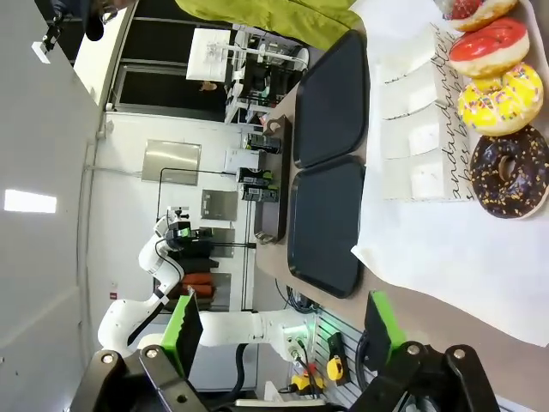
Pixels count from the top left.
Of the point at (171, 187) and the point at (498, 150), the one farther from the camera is the point at (171, 187).
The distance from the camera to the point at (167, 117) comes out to 126 in.
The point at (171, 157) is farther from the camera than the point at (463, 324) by 117 in.
